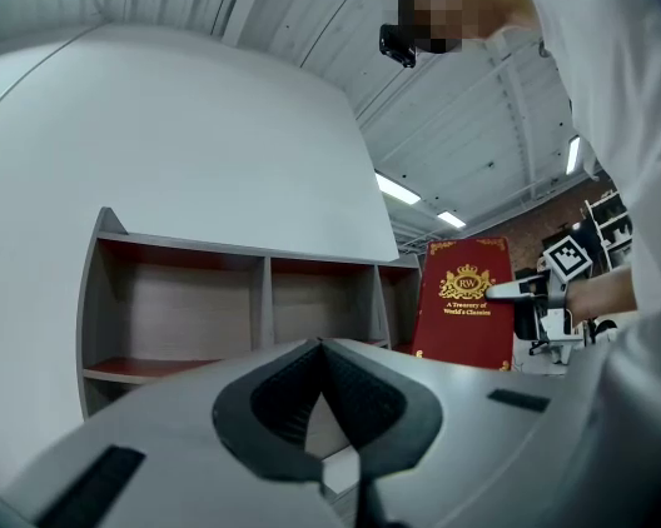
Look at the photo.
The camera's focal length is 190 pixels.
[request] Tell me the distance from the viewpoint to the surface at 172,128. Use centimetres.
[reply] 38.5 centimetres.
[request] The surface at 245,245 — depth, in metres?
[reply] 0.453 metres.
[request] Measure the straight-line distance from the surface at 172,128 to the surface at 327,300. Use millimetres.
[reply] 731 millimetres.
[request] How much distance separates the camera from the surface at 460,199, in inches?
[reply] 128.9 inches.
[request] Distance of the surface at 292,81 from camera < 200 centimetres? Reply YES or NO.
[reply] YES.
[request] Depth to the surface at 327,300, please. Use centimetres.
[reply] 54.9 centimetres.
